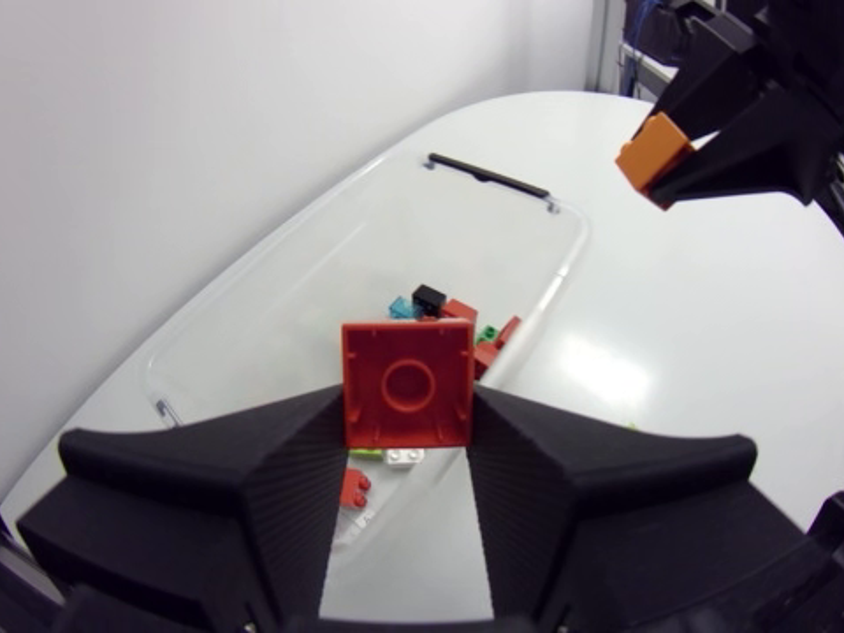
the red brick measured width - 3.0 cm
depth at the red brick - 9.2 cm
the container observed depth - 30.0 cm
